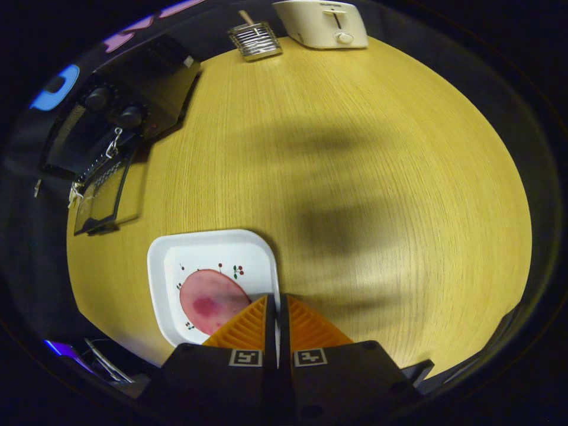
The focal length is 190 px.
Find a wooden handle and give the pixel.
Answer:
[245,16]

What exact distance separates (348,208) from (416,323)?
0.148 metres

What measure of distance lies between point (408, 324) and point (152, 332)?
332 millimetres

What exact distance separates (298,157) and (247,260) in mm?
121

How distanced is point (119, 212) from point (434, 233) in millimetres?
420

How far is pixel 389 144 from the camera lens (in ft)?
0.536

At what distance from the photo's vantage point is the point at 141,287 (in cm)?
19.9

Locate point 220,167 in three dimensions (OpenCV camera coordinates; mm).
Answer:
(-69, -57, 199)

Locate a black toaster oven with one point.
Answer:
(144,83)

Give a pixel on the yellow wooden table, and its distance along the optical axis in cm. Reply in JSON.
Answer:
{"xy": [369, 177], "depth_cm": 16.2}

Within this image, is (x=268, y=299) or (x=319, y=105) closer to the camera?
(x=268, y=299)

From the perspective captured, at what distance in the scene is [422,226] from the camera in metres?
0.142

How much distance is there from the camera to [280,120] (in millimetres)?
195

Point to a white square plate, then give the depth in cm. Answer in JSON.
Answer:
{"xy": [257, 248], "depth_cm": 16.4}

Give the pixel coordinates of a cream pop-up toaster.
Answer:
(323, 23)

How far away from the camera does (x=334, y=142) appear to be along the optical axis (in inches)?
6.90

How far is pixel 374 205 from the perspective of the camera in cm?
15.6

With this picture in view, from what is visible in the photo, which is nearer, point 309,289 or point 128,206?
point 309,289

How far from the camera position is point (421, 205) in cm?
14.6

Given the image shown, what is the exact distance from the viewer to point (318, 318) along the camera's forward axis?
103 mm

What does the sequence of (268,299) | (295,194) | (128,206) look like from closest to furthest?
(268,299)
(295,194)
(128,206)

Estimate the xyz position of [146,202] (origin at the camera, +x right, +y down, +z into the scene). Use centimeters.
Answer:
(-18.9, -1.9, 21.9)
